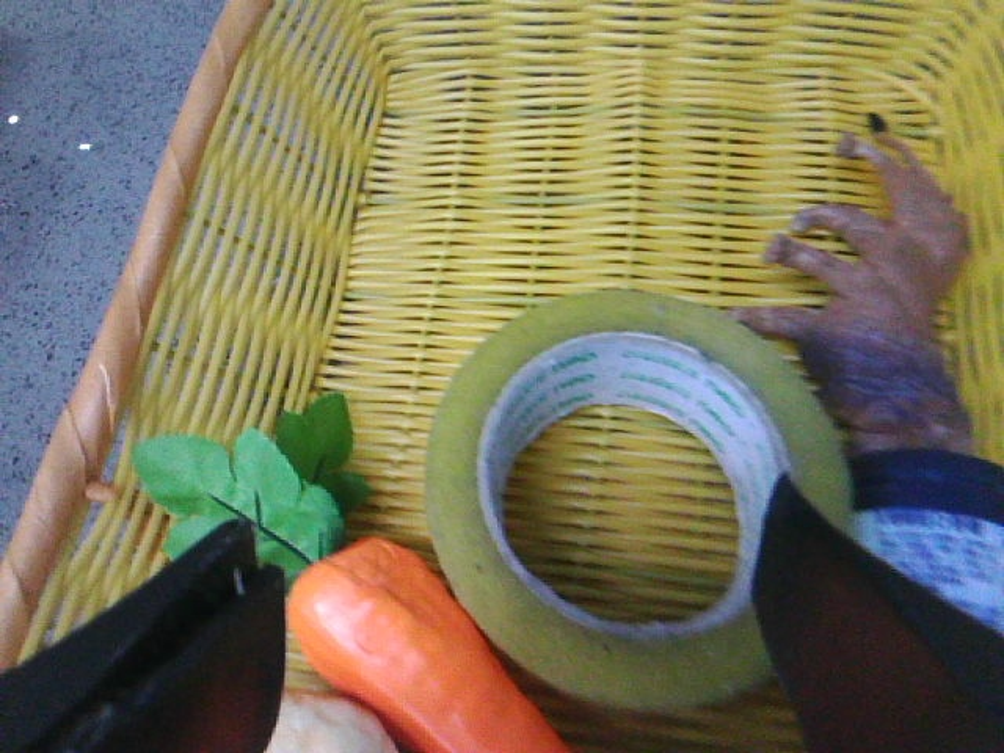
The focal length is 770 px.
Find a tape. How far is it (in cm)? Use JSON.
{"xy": [667, 356], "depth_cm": 23.0}
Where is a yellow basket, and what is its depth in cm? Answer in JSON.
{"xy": [392, 173], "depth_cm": 31.9}
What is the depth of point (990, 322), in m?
0.24
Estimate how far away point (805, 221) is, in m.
0.27
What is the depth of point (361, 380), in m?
0.28
